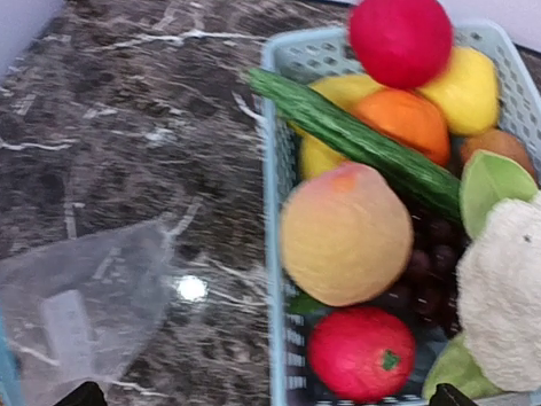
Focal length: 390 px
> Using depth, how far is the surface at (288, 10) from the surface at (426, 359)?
41.3 centimetres
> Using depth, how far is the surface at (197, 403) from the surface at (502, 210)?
25.7 centimetres
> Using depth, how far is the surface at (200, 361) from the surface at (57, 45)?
54.2 centimetres
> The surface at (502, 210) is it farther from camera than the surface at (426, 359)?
no
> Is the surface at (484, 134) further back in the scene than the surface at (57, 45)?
no
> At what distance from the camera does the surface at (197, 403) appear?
27.9 centimetres
